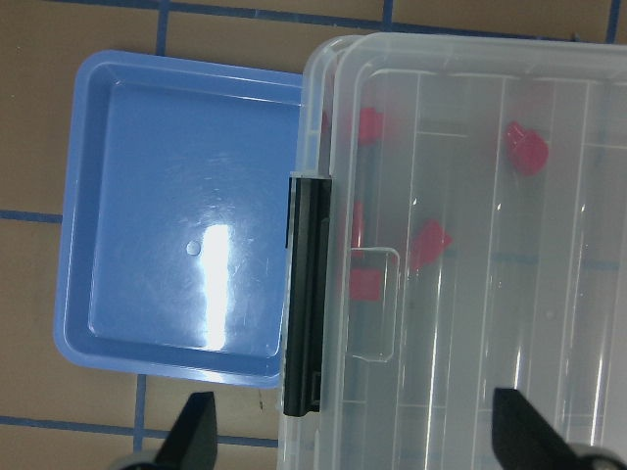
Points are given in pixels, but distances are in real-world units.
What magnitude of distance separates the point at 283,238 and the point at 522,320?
0.882ft

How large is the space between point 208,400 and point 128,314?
0.42 meters

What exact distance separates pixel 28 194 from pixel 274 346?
312mm

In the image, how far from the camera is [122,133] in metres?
0.48

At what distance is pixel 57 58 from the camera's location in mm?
476

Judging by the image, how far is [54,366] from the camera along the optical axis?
51.1cm

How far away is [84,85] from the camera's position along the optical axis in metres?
0.45

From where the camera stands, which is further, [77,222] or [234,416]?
[234,416]

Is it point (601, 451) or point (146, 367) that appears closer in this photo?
point (601, 451)

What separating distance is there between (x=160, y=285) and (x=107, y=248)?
69mm

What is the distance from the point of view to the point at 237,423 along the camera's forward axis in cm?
50.8

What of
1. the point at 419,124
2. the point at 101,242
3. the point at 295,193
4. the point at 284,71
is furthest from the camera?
the point at 101,242

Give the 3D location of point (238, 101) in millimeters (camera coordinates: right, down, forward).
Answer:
(-87, -139, 479)

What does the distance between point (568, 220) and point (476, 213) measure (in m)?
0.06

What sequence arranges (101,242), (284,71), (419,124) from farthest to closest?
(101,242) → (284,71) → (419,124)

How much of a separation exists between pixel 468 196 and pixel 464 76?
72 millimetres

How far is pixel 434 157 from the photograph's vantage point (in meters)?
0.28

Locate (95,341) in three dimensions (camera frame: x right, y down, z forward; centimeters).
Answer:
(-24.3, 11.5, 49.2)

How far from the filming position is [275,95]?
0.47 metres

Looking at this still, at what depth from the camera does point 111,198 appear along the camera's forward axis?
1.606 feet

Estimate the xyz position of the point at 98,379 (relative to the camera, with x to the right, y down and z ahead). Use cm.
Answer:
(-24.9, 16.2, 51.0)

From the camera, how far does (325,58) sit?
311mm
